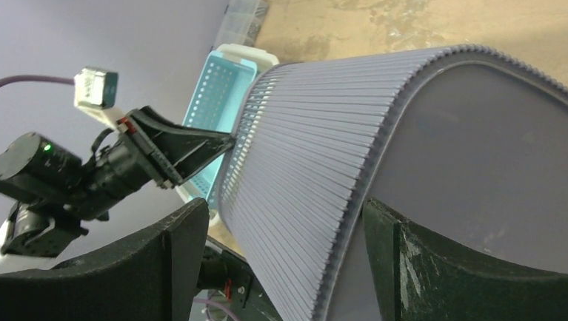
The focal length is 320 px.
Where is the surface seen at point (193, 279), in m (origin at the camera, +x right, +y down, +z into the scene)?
(-0.035, 0.046, 0.123)

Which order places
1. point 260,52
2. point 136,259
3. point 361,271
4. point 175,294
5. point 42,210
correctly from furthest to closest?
point 260,52 > point 42,210 > point 361,271 > point 175,294 > point 136,259

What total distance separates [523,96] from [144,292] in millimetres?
210

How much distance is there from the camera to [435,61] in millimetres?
165

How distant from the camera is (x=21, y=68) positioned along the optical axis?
0.674 m

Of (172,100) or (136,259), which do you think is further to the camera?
(172,100)

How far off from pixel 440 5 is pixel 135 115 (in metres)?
0.449

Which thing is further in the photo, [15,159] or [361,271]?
[15,159]

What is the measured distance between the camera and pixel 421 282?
0.082 m

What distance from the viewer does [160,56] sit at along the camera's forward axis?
2.797ft

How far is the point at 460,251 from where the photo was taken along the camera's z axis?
0.271 ft

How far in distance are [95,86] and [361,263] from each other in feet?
1.075

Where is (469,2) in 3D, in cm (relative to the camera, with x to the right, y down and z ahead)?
(25.6, -21.9, 44.3)

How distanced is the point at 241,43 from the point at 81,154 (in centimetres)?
46.5

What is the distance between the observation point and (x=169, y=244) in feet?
0.327

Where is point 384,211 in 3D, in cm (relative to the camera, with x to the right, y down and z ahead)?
(3.7, 1.9, 11.8)

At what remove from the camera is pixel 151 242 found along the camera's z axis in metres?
0.090

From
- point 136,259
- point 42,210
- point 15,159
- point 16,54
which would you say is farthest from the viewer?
point 16,54

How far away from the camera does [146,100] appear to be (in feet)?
2.762

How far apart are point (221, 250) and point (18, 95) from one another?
53.8 cm

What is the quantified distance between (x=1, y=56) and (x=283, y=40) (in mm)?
577

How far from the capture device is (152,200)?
88.3 cm

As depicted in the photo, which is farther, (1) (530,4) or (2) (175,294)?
(1) (530,4)
